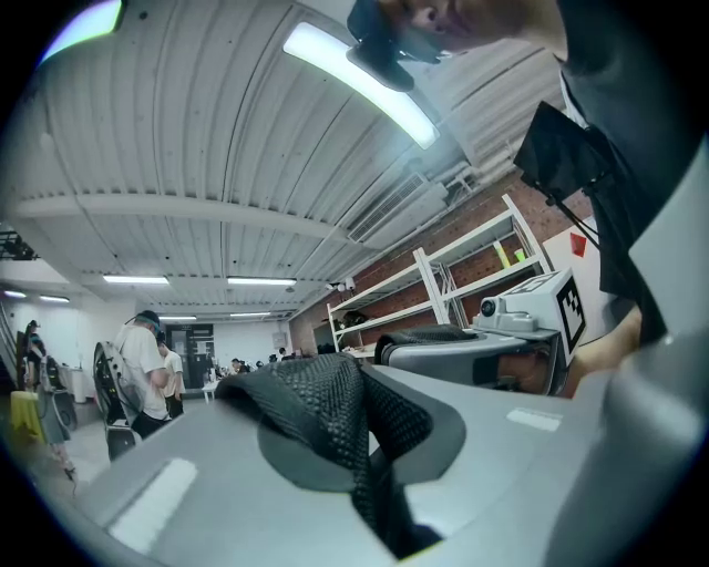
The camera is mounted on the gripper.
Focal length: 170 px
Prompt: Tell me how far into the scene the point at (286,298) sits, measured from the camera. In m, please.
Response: About 4.784 meters.

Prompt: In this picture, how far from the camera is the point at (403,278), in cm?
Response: About 203.4 centimeters.

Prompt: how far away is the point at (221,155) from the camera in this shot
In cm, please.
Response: About 103.3 centimeters.

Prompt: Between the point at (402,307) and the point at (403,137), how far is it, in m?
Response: About 2.217 meters.

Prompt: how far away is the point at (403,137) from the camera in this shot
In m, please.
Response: About 1.324 meters.

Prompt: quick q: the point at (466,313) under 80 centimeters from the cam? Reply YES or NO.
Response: NO.

